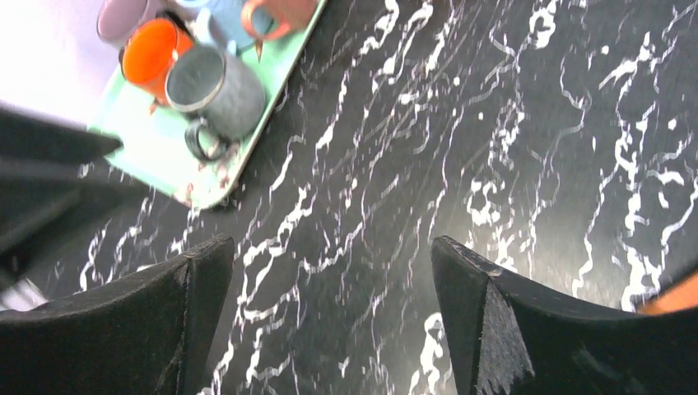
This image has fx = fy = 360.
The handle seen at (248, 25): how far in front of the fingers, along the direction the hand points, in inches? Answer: 12.5 inches
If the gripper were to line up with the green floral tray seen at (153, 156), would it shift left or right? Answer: left
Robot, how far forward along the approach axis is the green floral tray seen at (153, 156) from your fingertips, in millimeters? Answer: 288 millimeters
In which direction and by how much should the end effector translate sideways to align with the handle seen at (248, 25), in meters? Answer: left 0.099 meters
